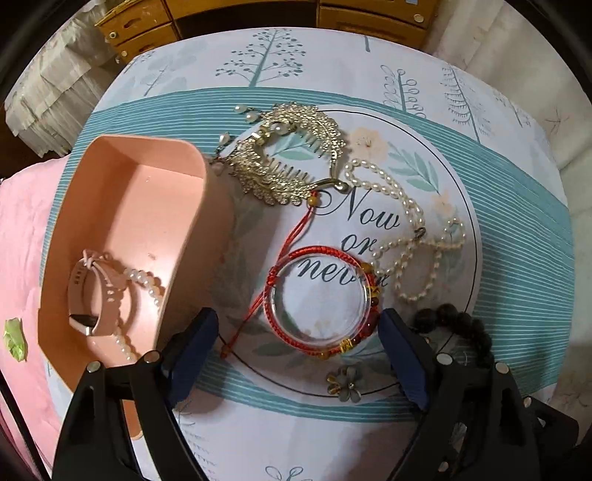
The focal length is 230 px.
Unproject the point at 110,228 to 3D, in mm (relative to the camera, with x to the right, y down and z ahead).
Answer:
(-146, -18, 136)

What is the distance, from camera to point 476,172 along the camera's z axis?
0.134 meters

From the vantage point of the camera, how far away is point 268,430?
0.112 metres

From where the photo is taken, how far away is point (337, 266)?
12.7cm

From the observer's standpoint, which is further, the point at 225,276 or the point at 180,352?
the point at 225,276

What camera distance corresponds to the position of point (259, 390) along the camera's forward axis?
11.7 centimetres

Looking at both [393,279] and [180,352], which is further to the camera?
[393,279]

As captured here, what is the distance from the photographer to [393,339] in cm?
9.3

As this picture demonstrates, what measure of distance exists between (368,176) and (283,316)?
0.100 meters

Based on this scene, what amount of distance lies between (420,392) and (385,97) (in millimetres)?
200

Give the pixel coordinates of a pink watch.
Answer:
(95, 296)

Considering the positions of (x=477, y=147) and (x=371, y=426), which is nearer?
(x=371, y=426)

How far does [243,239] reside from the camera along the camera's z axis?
132 millimetres

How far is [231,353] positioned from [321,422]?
0.238ft

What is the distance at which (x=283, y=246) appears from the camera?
0.426 ft

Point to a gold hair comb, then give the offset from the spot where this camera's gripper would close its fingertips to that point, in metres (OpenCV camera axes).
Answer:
[292,155], offset (-0.001, -0.097, 0.009)

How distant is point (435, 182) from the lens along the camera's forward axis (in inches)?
5.25

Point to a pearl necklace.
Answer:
[420, 243]

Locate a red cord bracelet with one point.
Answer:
(321,303)

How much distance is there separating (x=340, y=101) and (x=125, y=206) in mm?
185

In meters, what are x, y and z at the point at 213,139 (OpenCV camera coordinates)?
(-0.059, -0.081, 0.145)

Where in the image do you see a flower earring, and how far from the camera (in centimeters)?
(344,381), 11.6 centimeters

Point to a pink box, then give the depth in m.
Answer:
[122,237], 0.135 m
